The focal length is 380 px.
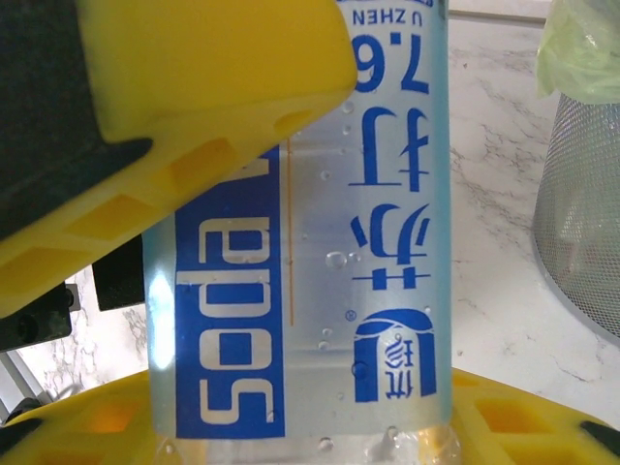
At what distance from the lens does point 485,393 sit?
73 mm

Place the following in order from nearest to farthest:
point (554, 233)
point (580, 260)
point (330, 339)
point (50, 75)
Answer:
point (50, 75)
point (330, 339)
point (580, 260)
point (554, 233)

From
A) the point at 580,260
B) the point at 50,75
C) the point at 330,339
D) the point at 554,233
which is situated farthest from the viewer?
the point at 554,233

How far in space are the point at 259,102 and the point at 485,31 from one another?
1.972 ft

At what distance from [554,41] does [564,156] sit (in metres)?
0.074

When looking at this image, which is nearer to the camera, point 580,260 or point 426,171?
point 426,171

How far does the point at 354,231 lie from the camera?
0.061m

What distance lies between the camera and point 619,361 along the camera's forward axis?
0.286 metres

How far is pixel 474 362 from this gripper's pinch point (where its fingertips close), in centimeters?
26.7

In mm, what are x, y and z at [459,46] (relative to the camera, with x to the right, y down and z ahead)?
(207, -262, 522)

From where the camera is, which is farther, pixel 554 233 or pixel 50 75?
pixel 554 233

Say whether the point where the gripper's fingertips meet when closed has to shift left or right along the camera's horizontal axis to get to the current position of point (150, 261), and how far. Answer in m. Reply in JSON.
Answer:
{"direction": "left", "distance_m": 0.027}

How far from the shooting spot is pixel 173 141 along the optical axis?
3.9 centimetres

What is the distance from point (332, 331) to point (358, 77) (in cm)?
4.2

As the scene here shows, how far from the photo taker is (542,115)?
42.2cm

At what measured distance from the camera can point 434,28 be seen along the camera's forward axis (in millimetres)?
65

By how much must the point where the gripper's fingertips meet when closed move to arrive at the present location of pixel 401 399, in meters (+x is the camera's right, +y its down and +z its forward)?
(0.014, -0.010, -0.032)

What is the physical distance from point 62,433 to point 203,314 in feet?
0.096

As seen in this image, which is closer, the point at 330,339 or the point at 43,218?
the point at 43,218

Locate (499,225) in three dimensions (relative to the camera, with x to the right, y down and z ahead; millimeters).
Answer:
(184, -10, 369)

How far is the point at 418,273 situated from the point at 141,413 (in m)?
0.054

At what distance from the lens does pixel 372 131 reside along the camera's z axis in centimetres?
6.3

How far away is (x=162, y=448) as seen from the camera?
0.061 m

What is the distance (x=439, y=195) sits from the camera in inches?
2.56

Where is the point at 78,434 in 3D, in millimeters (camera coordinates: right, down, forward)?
(-37, 32, 60)

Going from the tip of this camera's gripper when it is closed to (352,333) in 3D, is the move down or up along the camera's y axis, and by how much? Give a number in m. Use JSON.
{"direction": "up", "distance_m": 0.020}

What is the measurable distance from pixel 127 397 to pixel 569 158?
0.877 ft
